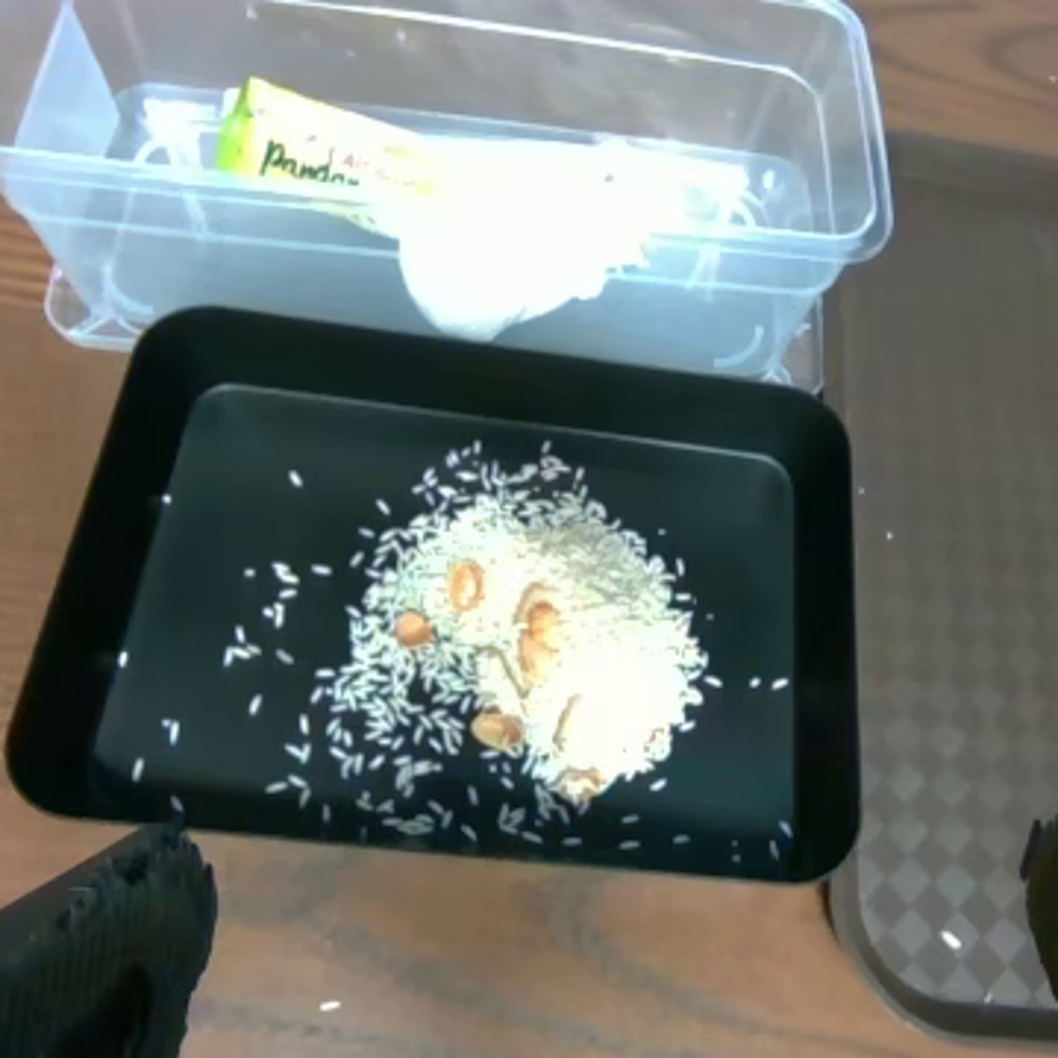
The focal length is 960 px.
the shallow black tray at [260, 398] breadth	186 millimetres
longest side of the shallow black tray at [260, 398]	274 millimetres
